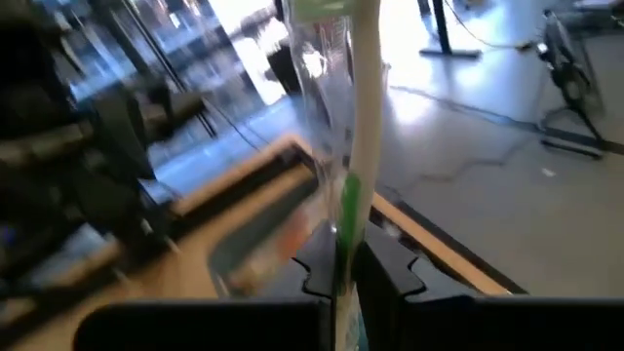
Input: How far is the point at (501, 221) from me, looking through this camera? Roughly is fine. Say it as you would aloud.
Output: one hundred thirty-seven centimetres
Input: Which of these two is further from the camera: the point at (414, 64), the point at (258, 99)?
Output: the point at (258, 99)
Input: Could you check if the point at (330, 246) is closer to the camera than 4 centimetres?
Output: no
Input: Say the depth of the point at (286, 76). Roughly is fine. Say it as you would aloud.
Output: three hundred thirty-eight centimetres
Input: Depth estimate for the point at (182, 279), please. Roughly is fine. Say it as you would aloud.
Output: fifty-four centimetres
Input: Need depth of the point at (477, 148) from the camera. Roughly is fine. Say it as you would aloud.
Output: one hundred eighty centimetres
